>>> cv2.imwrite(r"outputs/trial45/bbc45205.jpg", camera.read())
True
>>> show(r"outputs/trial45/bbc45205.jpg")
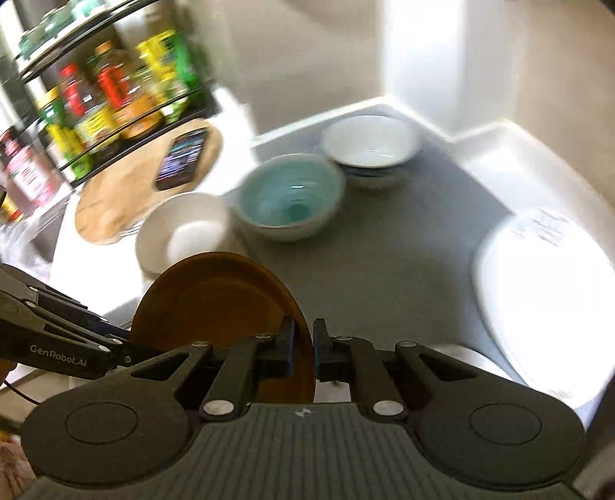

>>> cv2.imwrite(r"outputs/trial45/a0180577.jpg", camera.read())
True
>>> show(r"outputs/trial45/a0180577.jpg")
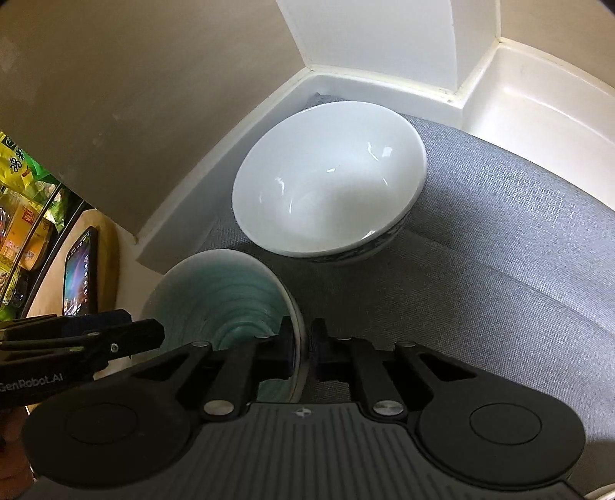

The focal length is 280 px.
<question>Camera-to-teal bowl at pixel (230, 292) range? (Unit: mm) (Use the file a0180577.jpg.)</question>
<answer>166</answer>
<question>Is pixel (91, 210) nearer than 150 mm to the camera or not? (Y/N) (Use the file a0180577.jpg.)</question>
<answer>N</answer>
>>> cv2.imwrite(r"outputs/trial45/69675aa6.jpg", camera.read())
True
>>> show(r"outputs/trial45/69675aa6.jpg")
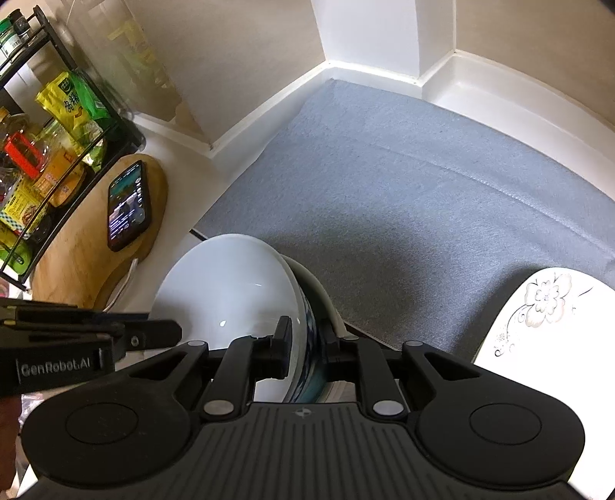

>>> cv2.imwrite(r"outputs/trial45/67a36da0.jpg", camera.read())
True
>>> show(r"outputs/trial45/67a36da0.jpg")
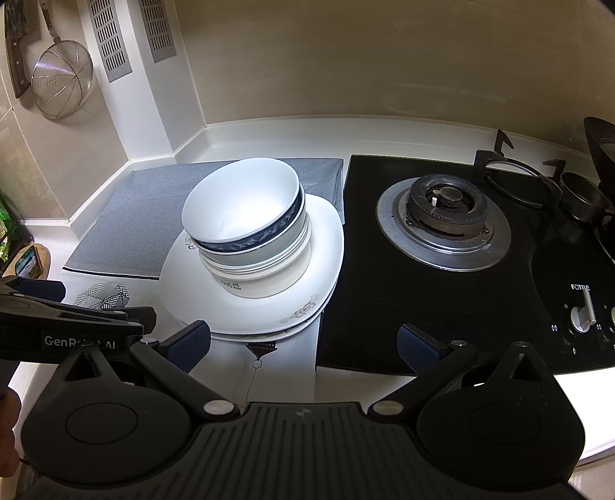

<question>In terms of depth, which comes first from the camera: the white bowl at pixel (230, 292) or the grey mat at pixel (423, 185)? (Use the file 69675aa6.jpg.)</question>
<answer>white bowl</answer>
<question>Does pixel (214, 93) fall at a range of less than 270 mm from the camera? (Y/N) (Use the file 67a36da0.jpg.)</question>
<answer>N</answer>
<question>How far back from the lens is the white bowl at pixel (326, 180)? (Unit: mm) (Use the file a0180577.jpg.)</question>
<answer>197</answer>
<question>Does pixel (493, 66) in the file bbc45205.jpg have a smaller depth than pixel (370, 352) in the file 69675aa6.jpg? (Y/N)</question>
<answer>N</answer>
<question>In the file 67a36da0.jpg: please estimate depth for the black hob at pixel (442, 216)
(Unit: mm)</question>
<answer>357</answer>
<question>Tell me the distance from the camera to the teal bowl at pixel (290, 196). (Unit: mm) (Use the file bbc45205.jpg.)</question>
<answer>365</answer>
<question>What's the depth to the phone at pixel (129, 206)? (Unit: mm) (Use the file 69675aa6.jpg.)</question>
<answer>349</answer>
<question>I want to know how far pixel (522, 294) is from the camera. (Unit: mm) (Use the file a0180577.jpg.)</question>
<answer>142</answer>
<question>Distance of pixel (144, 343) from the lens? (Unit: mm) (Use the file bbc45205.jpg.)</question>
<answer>165</answer>
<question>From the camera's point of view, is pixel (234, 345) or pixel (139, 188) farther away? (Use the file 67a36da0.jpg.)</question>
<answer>pixel (139, 188)</answer>
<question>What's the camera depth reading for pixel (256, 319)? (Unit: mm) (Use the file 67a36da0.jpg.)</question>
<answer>309</answer>
